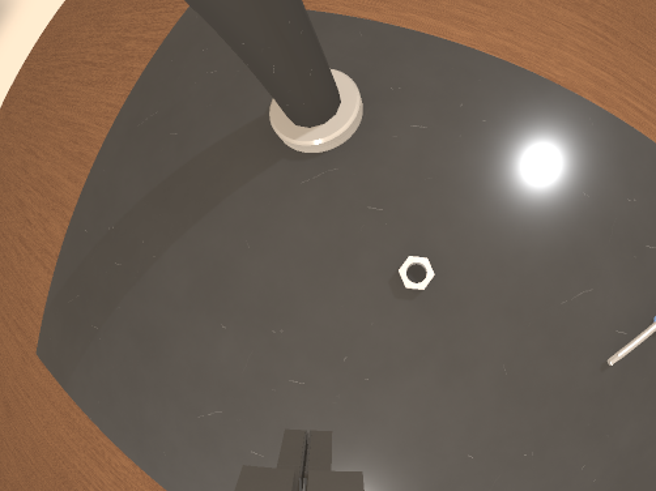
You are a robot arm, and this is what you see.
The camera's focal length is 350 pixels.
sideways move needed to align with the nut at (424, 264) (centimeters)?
8.2 right
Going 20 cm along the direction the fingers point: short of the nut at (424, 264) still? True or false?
false
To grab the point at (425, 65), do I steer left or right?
right
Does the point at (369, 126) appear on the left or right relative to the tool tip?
right
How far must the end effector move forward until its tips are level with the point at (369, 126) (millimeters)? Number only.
203
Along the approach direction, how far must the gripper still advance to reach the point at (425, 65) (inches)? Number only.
8.3
